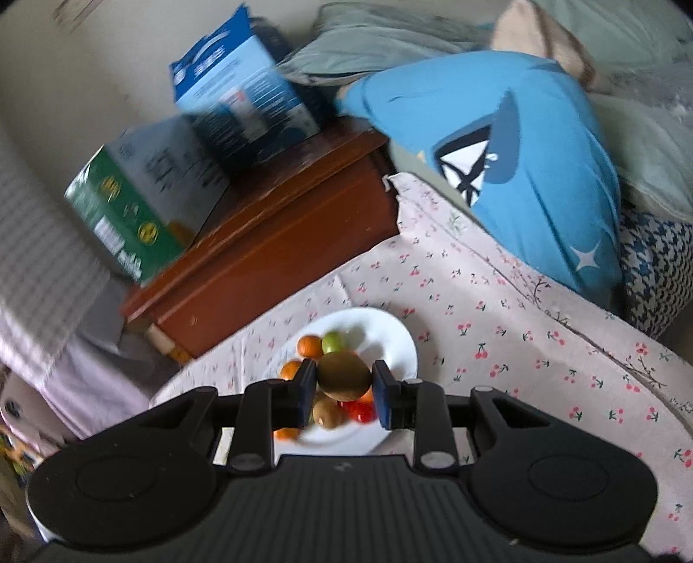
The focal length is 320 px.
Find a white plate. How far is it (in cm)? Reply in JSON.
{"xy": [376, 335], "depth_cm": 36.2}
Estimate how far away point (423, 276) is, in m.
0.399
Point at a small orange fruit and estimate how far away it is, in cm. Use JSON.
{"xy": [309, 347], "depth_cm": 37.1}
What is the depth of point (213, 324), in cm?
50.9
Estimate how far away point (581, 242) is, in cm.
16.3
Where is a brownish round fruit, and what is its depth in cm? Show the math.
Location: (345, 378)
Endpoints: (342, 351), (346, 401)
Span in the image = √((346 - 342)² + (401 - 351)²) = 50 px
True span ≈ 2.3 cm
Depth = focal length × true span / span in the image = 320 × 2.3 / 50 = 14.7 cm
